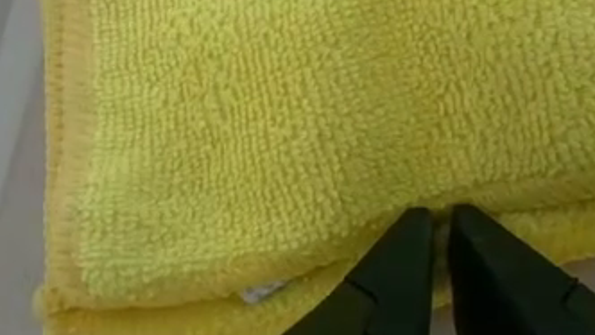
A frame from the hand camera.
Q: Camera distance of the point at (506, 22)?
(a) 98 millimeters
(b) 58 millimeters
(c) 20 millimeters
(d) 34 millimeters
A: a
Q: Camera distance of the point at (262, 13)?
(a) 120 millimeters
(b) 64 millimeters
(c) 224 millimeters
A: a
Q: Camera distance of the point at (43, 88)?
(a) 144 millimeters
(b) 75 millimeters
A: a
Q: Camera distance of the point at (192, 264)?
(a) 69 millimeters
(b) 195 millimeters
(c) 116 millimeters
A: c
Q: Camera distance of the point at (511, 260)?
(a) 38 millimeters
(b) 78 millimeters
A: b
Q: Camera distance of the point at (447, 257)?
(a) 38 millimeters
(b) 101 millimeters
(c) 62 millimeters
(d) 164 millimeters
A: b
